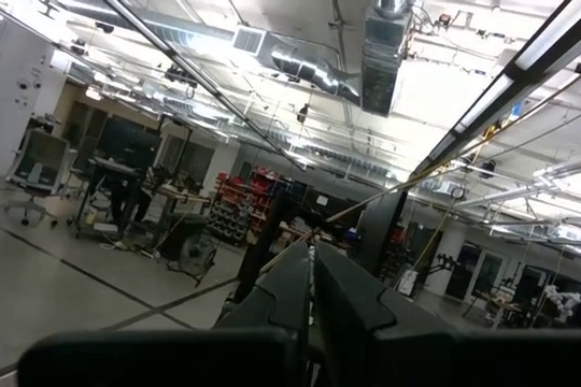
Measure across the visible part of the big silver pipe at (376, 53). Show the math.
Physical span ≈ 29.6 cm
Edge pixels: (363, 51), (401, 59)
Span in the image = √((401 - 363)² + (59 - 51)²) = 39 px
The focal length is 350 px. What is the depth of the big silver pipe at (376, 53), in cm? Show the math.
Distance from the camera = focal length × physical span / span in the image = 350 × 29.6 / 39 = 265.6 cm
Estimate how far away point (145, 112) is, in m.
4.948
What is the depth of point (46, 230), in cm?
363.0
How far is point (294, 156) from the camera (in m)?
4.941
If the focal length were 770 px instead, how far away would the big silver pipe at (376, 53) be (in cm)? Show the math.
Distance from the camera = focal length × physical span / span in the image = 770 × 29.6 / 39 = 584.4 cm
